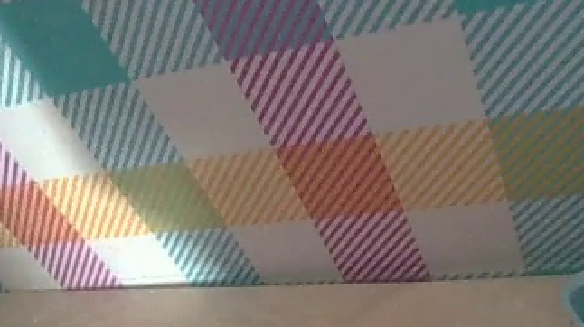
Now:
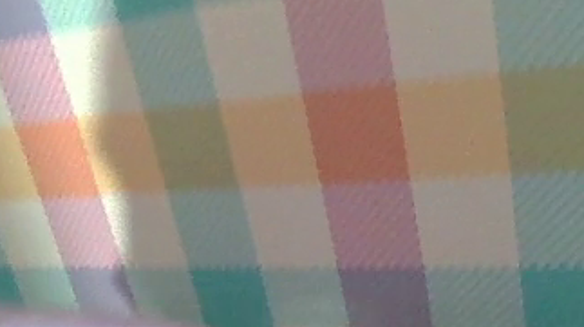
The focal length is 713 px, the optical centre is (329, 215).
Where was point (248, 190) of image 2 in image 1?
out of view
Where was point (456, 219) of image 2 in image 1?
out of view
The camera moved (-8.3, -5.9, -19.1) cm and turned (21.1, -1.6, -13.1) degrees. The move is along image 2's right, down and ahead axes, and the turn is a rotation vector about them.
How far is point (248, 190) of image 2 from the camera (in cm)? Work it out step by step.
Match in image 1: out of view, so can't triangulate
Depth by eye ≈ 69.6 cm
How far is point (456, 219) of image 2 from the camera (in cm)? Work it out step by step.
Match in image 1: out of view, so can't triangulate
Depth by eye ≈ 62.9 cm
